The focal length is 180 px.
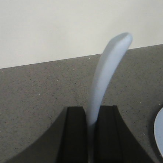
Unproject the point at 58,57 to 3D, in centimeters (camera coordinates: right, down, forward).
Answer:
(-7.8, -8.4, 63.2)

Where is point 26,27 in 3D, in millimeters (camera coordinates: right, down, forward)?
(-165, -162, 547)

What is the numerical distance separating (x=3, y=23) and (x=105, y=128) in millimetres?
533

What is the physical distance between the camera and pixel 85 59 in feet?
2.060

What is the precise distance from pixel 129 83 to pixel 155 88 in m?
0.072

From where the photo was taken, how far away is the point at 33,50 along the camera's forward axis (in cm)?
59.8

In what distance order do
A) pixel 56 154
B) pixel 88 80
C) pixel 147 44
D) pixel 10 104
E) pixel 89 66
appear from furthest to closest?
pixel 147 44
pixel 89 66
pixel 88 80
pixel 10 104
pixel 56 154

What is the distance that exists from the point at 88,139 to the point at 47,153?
0.027 metres

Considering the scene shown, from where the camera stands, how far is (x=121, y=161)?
7.1 cm

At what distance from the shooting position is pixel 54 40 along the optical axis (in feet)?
1.930

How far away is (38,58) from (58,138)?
0.567 m

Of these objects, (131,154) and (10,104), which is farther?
(10,104)

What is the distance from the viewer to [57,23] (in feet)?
1.820

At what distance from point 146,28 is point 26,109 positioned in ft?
1.536

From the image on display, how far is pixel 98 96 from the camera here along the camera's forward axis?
0.092m

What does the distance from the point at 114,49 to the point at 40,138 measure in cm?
5.1

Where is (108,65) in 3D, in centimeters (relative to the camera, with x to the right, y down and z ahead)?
(1.3, -0.7, 8.4)

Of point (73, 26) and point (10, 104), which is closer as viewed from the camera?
point (10, 104)

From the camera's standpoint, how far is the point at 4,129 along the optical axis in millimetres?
440

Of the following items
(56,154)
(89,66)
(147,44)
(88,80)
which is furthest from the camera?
(147,44)

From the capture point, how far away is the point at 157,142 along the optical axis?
0.347 meters

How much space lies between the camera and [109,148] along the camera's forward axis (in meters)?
0.078
